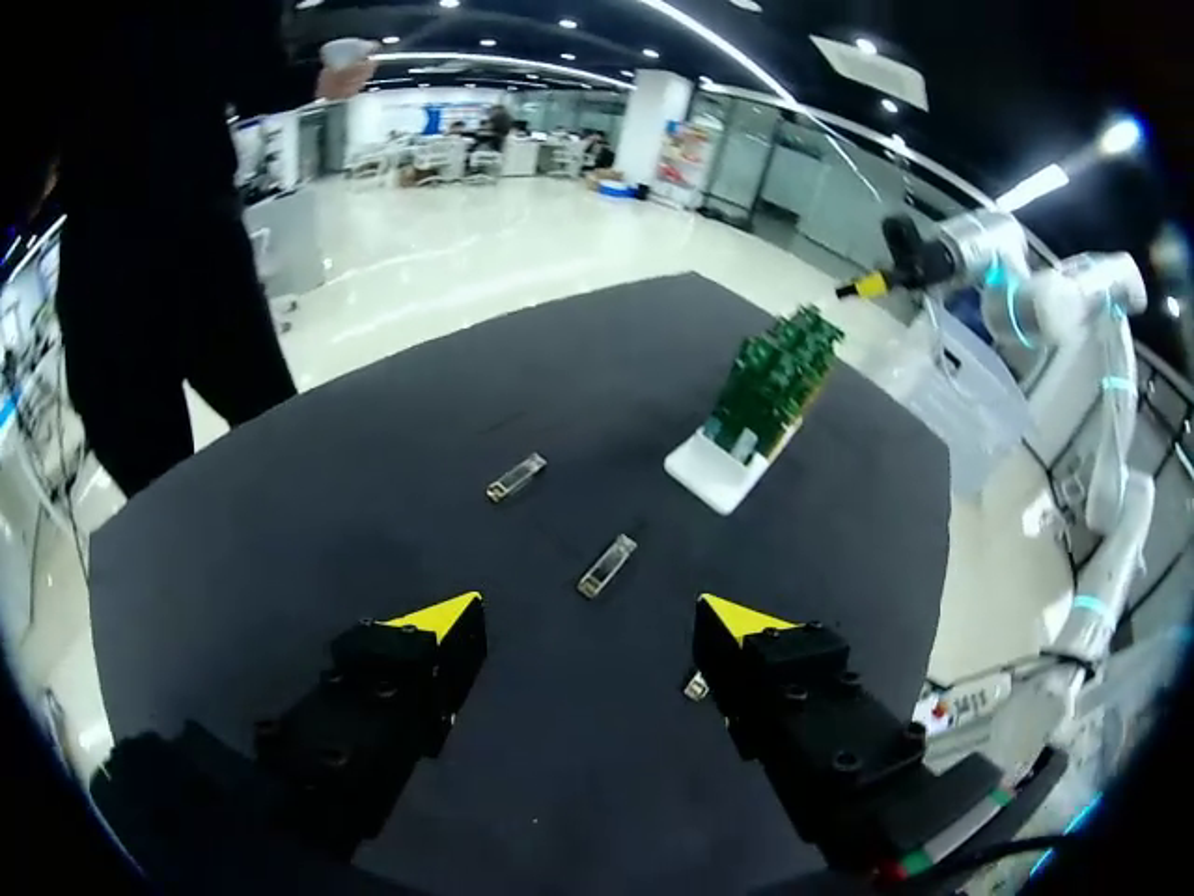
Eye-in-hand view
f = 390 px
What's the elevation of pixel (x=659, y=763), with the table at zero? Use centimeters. 0.0cm
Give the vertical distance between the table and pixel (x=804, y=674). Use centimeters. 19.0cm
